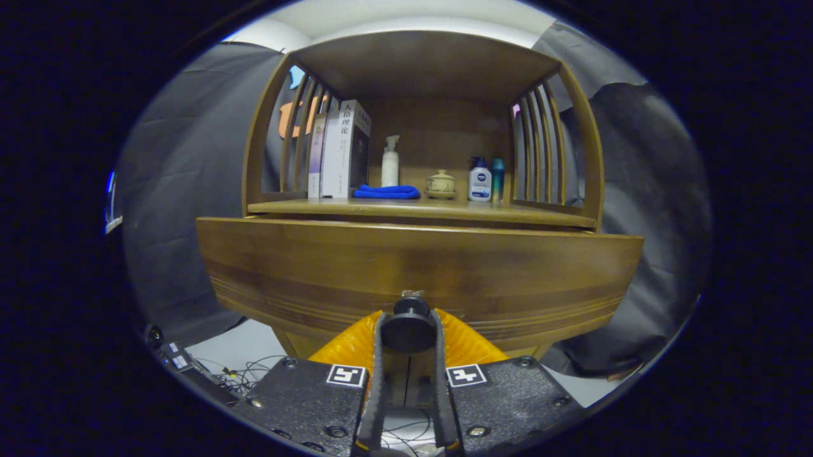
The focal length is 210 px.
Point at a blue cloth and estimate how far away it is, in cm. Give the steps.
Position in the image: (396, 191)
Opposite edges: (354, 191), (419, 192)
Apparent span = sqrt((419 - 354)^2 + (192 - 191)^2) = 65 px
Real span ≈ 13.9 cm
Distance from the camera = focal length * real span / apparent span = 210 * 13.9 / 65 = 44.9 cm
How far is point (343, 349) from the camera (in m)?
0.08
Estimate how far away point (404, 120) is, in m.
0.51
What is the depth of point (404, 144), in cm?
53.3
